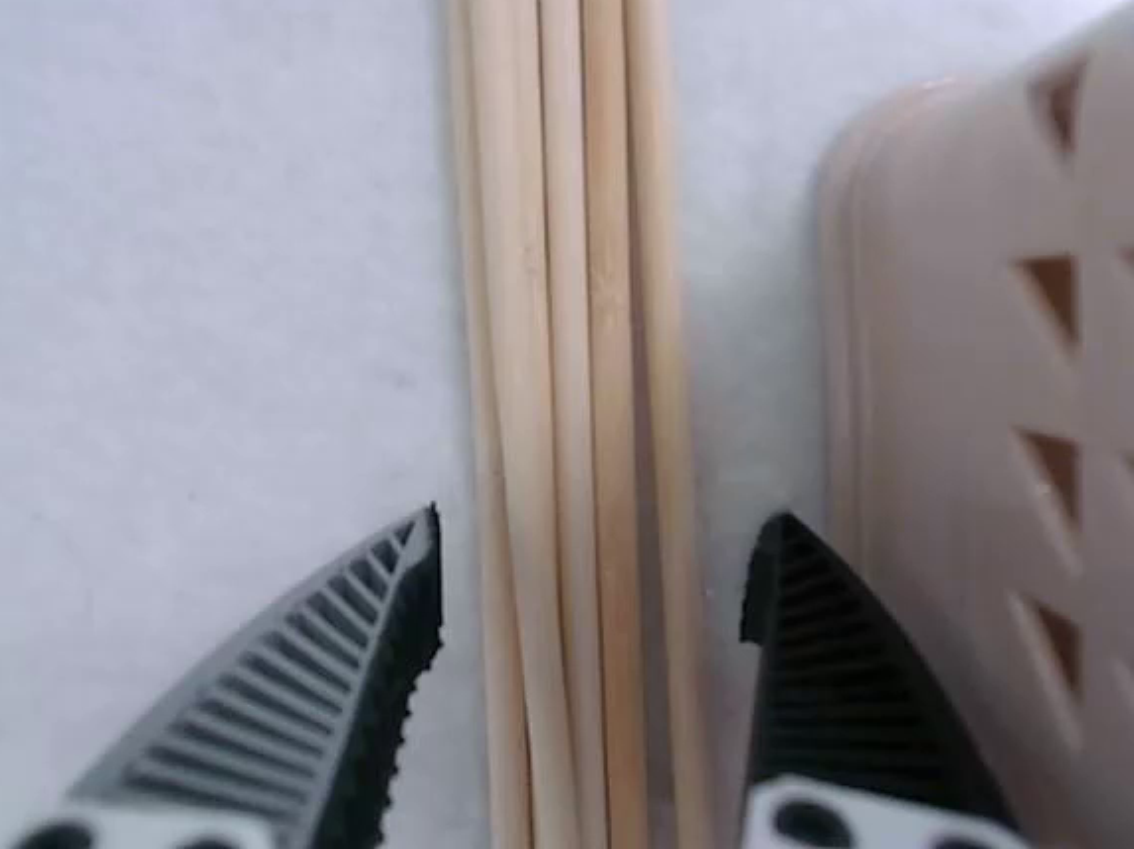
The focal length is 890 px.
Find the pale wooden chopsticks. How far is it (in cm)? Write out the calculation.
Location: (561, 196)
Edges: (474, 379), (682, 368)
Apparent size = √((682 - 474)² + (379 - 368)²) = 208 px
Real size ≈ 3.0 cm
Distance from the camera = focal length × real size / apparent size = 890 × 3.0 / 208 = 12.8 cm
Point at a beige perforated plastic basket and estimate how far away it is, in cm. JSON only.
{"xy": [978, 392], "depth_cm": 9.7}
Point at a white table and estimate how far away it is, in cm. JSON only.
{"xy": [123, 196], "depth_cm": 13.4}
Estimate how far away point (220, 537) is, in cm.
13.6
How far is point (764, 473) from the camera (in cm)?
13.2
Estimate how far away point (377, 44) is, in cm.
13.1
